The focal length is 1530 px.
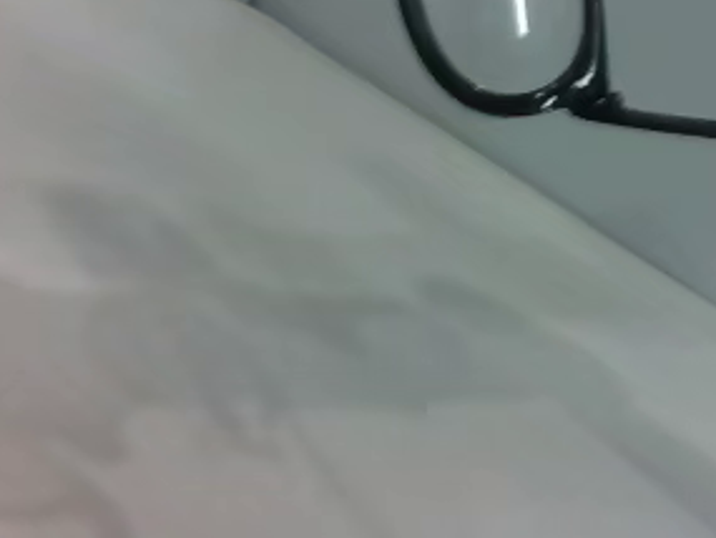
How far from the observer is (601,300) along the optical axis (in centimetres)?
72.4

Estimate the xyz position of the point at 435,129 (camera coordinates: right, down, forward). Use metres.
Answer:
(0.043, -0.078, 0.856)

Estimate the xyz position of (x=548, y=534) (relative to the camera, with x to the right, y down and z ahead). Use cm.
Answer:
(5.8, 8.0, 46.5)

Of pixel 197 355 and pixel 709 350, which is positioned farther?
pixel 709 350

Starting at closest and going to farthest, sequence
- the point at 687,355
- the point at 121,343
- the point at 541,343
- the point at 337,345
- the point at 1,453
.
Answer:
the point at 1,453, the point at 121,343, the point at 337,345, the point at 541,343, the point at 687,355

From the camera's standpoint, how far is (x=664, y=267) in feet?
2.71

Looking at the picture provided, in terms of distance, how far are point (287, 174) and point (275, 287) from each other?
130 millimetres

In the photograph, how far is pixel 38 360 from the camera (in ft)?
1.34

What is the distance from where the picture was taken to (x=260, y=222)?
58.3 centimetres

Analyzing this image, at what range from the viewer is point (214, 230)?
0.56 m

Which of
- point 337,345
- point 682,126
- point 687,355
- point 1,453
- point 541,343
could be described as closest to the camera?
point 1,453

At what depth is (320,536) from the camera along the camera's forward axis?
0.40 m

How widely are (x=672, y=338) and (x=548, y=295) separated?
78 millimetres

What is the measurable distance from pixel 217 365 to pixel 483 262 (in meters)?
0.25

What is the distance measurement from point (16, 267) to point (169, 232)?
0.286 ft

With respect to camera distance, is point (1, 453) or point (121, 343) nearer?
point (1, 453)

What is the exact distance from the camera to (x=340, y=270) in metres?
0.58

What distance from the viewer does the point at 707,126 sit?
31.83 inches

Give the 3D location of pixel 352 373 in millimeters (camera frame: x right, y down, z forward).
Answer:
(-1, 34, 502)

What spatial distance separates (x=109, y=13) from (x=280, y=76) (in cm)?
10.1

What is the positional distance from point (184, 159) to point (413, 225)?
11.9cm

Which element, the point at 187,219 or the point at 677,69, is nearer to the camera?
the point at 187,219

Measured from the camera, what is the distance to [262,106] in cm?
72.4
